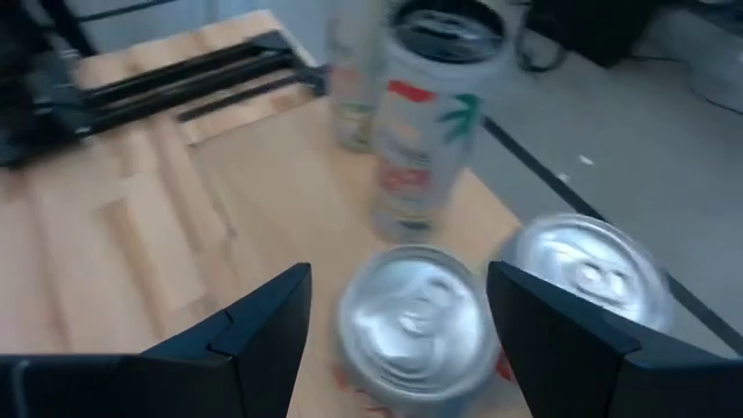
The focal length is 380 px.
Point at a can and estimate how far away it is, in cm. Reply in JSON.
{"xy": [419, 316], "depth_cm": 13.3}
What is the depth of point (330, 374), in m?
0.232
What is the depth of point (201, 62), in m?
0.597
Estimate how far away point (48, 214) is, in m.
0.454
